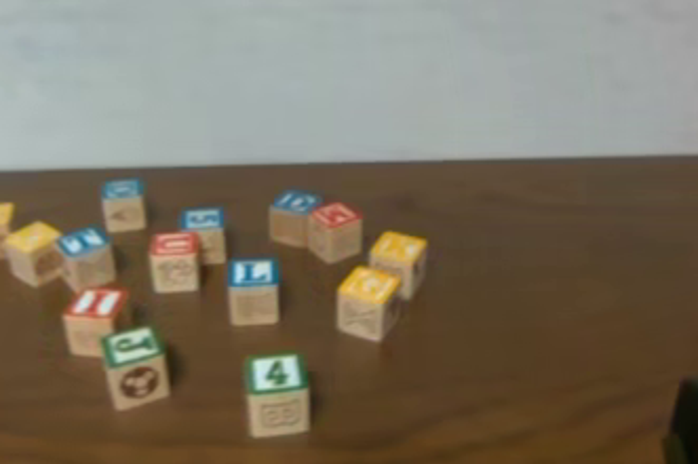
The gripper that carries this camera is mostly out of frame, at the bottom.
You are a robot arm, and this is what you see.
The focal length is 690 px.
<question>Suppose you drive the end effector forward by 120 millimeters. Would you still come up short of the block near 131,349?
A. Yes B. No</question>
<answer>A</answer>
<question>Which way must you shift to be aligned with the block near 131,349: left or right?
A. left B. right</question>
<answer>A</answer>
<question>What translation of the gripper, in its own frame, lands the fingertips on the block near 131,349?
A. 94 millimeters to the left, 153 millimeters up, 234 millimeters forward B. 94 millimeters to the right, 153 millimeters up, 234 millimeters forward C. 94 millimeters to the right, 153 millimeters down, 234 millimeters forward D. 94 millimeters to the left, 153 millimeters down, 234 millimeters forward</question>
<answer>D</answer>
